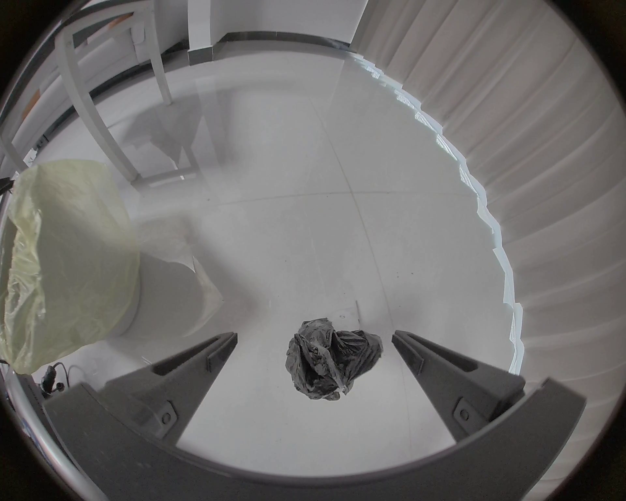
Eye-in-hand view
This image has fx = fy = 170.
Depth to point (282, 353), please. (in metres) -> 0.243m
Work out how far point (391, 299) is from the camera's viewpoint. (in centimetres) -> 31.2cm
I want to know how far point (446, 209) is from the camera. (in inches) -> 17.7in
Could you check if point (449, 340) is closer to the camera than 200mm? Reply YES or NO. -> NO
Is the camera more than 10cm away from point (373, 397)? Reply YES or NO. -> YES
